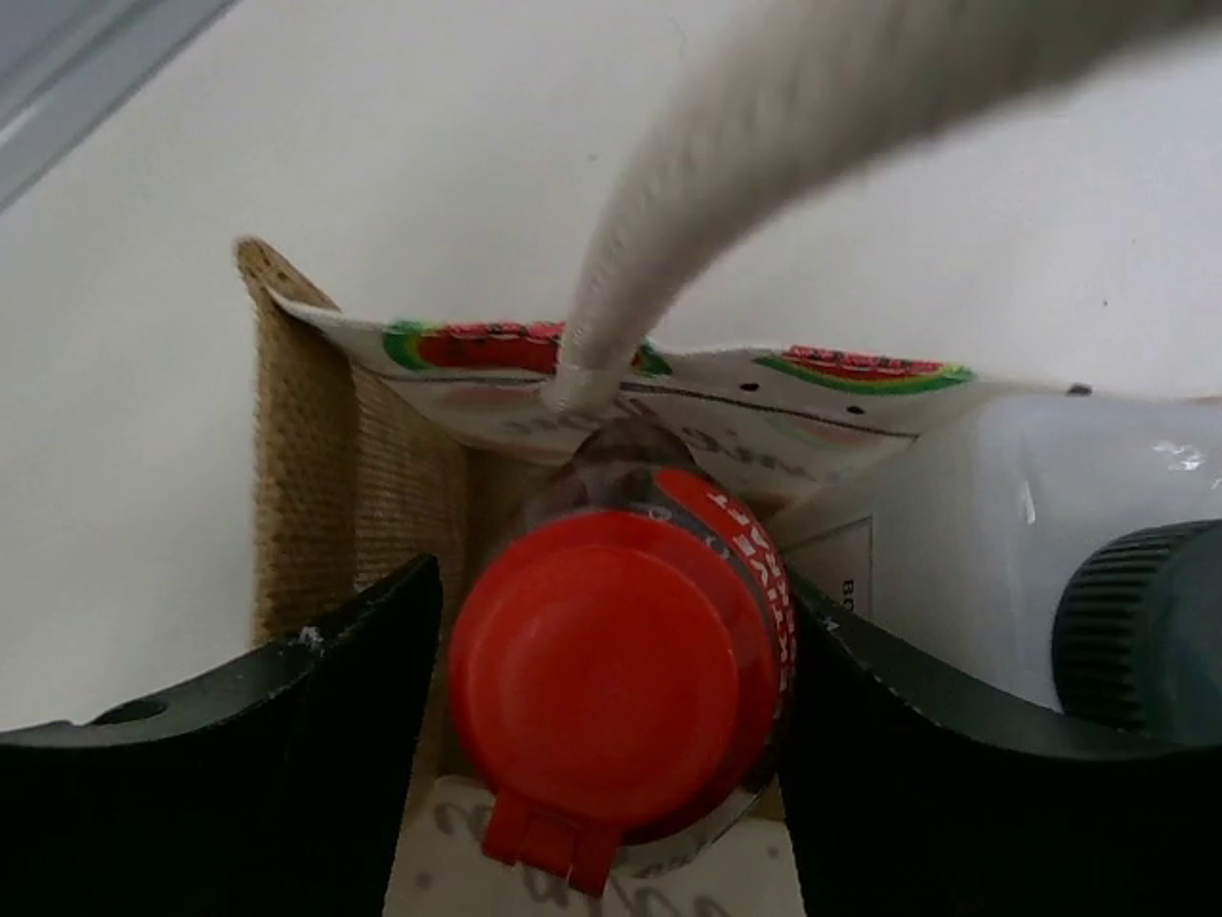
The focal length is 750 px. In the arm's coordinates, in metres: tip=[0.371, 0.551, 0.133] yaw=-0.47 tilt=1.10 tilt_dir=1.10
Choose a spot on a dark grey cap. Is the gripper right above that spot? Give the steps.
Dark grey cap: at (1146, 631)
Spot straight below the gripper: (592, 566)
Offset right in the image ≈ 0.060 m
Offset up in the image ≈ -0.013 m
Image right, in the arm's axes = (cos(yaw), sin(yaw)) = (cos(-0.47), sin(-0.47)) = (0.892, -0.453)
Image up, in the arm's axes = (-sin(yaw), cos(yaw)) = (0.453, 0.892)
Move = offset right × image right + offset up × image up = 0.060 × (0.892, -0.453) + (-0.013) × (0.453, 0.892) = (0.048, -0.039) m
Goal = tip + move = (0.371, 0.551) + (0.048, -0.039) = (0.419, 0.512) m
Length of the move = √(0.048² + (-0.039)²) = 0.062 m
Lined up (within 0.02 m)? 0.062 ≥ 0.02, so no
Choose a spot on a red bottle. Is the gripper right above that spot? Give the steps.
Red bottle: at (611, 688)
Spot straight below the gripper: (592, 566)
Offset right in the image ≈ 0.003 m
Offset up in the image ≈ -0.020 m
Image right, in the arm's axes = (cos(yaw), sin(yaw)) = (cos(-0.47), sin(-0.47)) = (0.892, -0.453)
Image up, in the arm's axes = (-sin(yaw), cos(yaw)) = (0.453, 0.892)
Move = offset right × image right + offset up × image up = 0.003 × (0.892, -0.453) + (-0.020) × (0.453, 0.892) = (-0.006, -0.019) m
Goal = tip + move = (0.371, 0.551) + (-0.006, -0.019) = (0.365, 0.532) m
Length of the move = √((-0.006)² + (-0.019)²) = 0.01992 m
Lined up (within 0.02 m)? 0.01992 < 0.02, so yes
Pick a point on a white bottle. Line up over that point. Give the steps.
White bottle: at (993, 497)
Spot straight below the gripper: (592, 566)
Offset right in the image ≈ 0.055 m
Offset up in the image ≈ 0.005 m
Image right, in the arm's axes = (cos(yaw), sin(yaw)) = (cos(-0.47), sin(-0.47)) = (0.892, -0.453)
Image up, in the arm's axes = (-sin(yaw), cos(yaw)) = (0.453, 0.892)
Move = offset right × image right + offset up × image up = 0.055 × (0.892, -0.453) + 0.005 × (0.453, 0.892) = (0.051, -0.020) m
Goal = tip + move = (0.371, 0.551) + (0.051, -0.020) = (0.422, 0.531) m
Length of the move = √(0.051² + (-0.020)²) = 0.055 m
Already lined up (within 0.02 m)? 0.055 ≥ 0.02, so no
